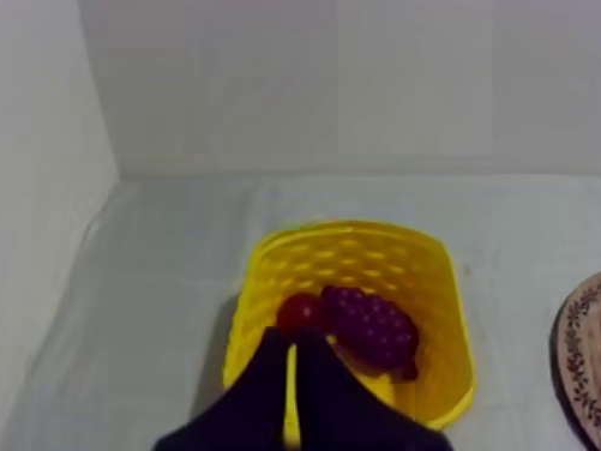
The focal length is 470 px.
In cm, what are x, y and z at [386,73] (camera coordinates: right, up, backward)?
(12.0, 21.0, -61.1)

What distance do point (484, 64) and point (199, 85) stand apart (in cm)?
40.6

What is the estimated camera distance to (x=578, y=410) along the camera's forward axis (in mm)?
361

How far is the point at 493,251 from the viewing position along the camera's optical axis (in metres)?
0.551

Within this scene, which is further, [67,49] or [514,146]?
[514,146]

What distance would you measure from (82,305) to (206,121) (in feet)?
1.044

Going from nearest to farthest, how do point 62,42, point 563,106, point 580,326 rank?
point 580,326 < point 62,42 < point 563,106

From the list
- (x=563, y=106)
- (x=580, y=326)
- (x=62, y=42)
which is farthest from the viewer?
(x=563, y=106)

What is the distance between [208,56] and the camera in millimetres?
607

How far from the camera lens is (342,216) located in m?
0.625

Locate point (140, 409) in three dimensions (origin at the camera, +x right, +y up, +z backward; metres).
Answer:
(-0.158, -0.185, -0.419)

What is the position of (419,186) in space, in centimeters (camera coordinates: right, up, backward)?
(17.5, 5.7, -66.7)

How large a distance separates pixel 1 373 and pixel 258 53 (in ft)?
1.692

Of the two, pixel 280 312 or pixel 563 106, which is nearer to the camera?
pixel 280 312

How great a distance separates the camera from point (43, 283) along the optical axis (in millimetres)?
508

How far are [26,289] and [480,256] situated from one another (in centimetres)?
54.8

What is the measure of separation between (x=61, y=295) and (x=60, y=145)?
19.8 centimetres

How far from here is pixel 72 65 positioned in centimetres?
55.8

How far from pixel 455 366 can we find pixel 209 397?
0.235 meters

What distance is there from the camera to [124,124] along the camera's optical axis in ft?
2.208

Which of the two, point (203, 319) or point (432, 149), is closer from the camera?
point (203, 319)

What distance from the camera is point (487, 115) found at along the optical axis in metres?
0.635

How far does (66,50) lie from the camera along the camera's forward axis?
0.535m
